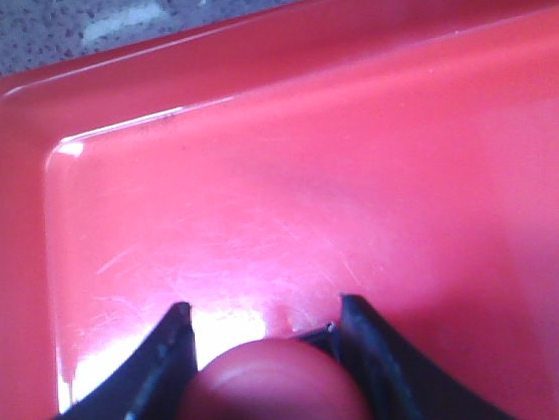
* **more distant: the spot at (470, 288) or the spot at (106, 413):** spot at (470, 288)
* **depth reading for the spot at (430, 257) (centimeters):** 17.3
* **3D distance between the spot at (470, 288) and the spot at (255, 183) (centimeters):** 8.4
* **the spot at (135, 68) distance from lens (centimeters):** 17.8
* **estimated depth of the spot at (255, 183) (centimeters):** 19.0
